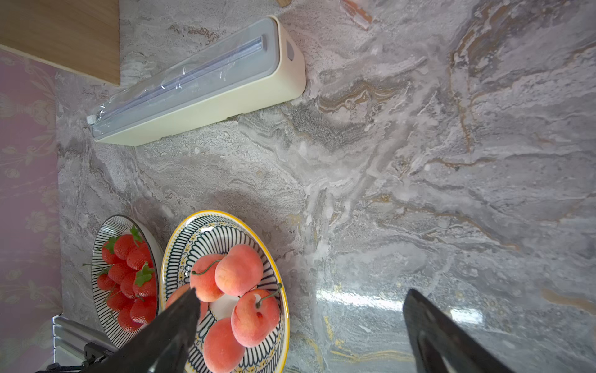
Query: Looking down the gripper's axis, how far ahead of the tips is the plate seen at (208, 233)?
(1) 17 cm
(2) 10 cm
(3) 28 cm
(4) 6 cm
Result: 1
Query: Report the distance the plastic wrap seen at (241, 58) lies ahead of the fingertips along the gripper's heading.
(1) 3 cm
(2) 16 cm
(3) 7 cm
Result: 2
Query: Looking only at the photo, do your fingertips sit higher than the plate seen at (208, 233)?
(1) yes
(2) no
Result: 2
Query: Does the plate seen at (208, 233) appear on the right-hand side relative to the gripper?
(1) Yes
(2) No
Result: 2
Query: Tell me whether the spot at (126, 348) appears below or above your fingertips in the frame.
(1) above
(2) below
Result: 2
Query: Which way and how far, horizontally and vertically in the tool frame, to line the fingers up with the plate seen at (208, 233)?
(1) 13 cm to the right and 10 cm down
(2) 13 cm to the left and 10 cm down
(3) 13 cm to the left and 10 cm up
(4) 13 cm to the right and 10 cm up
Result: 2
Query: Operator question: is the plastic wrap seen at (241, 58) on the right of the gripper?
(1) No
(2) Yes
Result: 1
